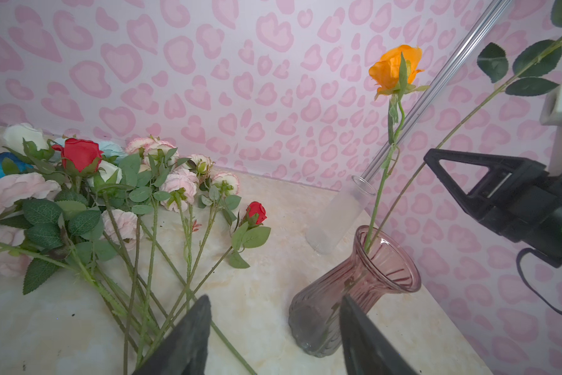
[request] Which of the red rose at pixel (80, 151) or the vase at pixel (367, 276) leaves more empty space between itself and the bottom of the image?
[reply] The red rose.
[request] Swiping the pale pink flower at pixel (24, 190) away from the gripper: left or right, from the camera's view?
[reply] Left.
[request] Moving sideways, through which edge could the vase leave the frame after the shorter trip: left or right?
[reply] Right.
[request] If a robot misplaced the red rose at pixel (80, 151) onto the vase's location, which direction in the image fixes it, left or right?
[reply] Left.
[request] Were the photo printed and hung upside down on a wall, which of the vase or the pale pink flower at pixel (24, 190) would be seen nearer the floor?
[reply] The pale pink flower.
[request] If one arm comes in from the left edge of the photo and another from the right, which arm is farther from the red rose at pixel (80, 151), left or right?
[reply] Right.
